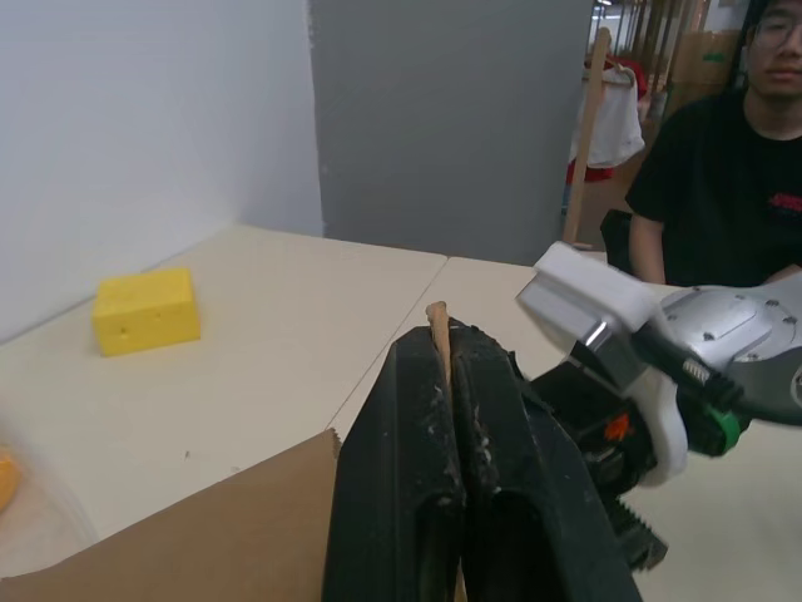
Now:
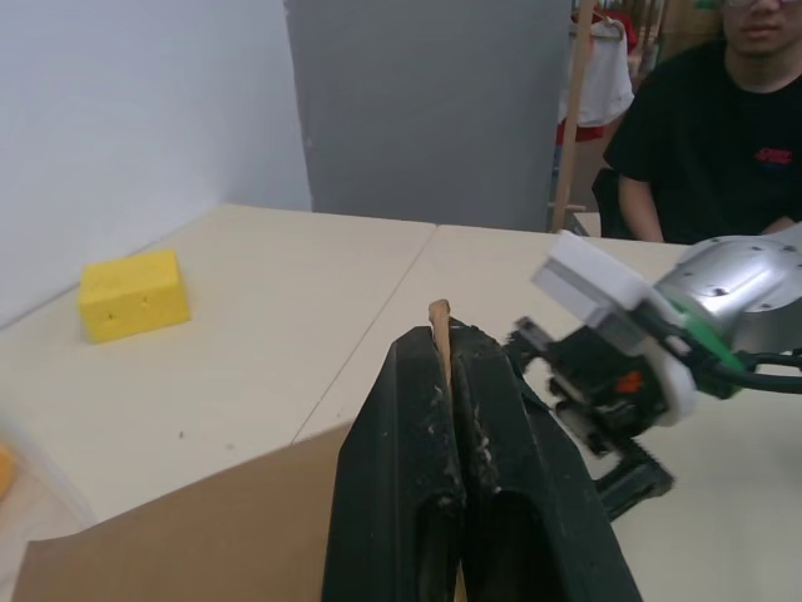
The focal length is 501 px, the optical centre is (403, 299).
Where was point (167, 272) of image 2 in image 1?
[181, 290]
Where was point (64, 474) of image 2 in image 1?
[68, 486]
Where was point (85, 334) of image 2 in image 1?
[96, 347]
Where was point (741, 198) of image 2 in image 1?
[748, 244]
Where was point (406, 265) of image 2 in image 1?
[416, 294]
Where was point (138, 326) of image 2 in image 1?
[149, 342]
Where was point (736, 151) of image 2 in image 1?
[743, 198]
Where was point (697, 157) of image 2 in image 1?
[705, 202]
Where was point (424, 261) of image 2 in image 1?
[434, 291]
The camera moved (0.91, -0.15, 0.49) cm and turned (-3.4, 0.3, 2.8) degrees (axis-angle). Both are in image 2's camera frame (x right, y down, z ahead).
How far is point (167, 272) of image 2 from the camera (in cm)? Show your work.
In image 1: (181, 290)
Lens distortion: small
Without the rotation = (181, 290) rotated by (3.4, -0.3, -2.8) degrees = (176, 271)
Shift in x = 176 - 167 = 9 px, too small to triangulate
Depth: about 57.0 cm
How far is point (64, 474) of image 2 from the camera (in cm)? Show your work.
In image 1: (68, 486)
Lens distortion: small
Without the rotation = (68, 486) rotated by (3.4, -0.3, -2.8) degrees = (80, 469)
Shift in x = 80 - 64 = 16 px
Pixels from centre = 80 - 403 = -323 px
Depth = (focal length * move right - pixels from centre * move ahead) / shift = (501 * 0.91 - (-323) * 0.49) / 16 = (455.91 - (-158.27)) / 16 = 614.18 / 16 = 38.4 cm
